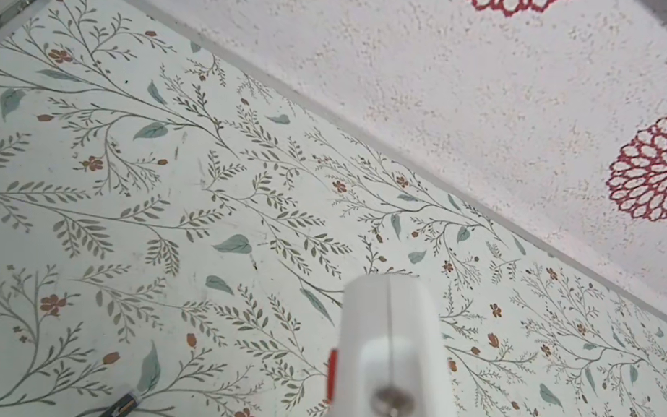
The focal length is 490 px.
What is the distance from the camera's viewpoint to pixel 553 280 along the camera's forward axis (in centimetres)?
59.9

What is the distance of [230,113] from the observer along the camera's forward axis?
499 millimetres

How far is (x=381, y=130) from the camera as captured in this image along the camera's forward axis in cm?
60.1

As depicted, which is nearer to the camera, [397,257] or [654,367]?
[397,257]

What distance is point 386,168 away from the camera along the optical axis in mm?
566

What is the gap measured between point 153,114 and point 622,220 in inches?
23.58

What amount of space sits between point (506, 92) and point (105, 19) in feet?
1.364

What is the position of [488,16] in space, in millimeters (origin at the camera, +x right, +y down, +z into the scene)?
(164, -187, 512)

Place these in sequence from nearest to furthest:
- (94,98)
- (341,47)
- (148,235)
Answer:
1. (148,235)
2. (94,98)
3. (341,47)

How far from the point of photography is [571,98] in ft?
1.804

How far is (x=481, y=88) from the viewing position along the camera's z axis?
56.2 centimetres

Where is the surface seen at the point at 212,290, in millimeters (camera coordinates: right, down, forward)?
(-89, 59, 377)

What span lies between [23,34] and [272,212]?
23.7 centimetres

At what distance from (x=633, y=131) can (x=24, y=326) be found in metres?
0.621

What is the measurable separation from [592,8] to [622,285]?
1.371ft

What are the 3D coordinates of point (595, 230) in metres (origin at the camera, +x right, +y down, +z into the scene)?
(0.379, 0.030, 0.663)

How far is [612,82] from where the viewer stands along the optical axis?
1.736ft

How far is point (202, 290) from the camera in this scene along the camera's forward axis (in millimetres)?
373

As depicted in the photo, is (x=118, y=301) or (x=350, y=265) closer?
(x=118, y=301)

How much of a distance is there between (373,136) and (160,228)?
0.284m

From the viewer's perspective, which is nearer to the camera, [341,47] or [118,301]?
[118,301]

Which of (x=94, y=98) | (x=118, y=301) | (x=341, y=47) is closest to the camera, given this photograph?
(x=118, y=301)

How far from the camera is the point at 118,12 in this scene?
509 mm
